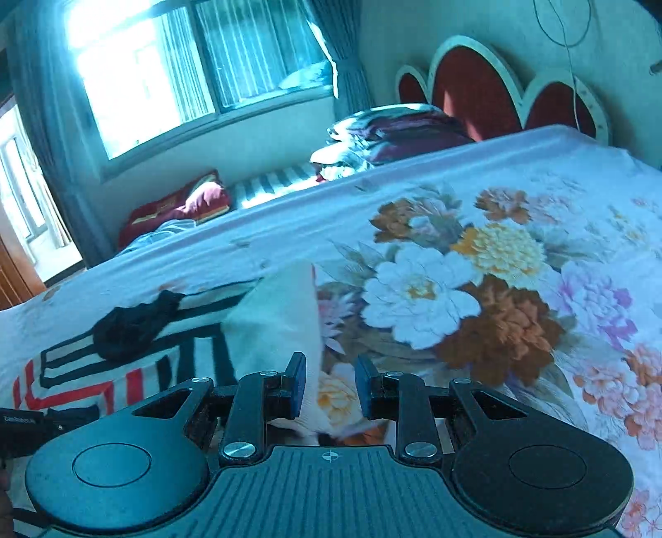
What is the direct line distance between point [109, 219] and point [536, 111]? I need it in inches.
That's roughly 91.0 inches.
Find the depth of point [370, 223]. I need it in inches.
About 16.5 inches.
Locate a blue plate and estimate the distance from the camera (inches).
There isn't a blue plate in this view.
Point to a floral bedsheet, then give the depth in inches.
[517, 215], 14.1 inches
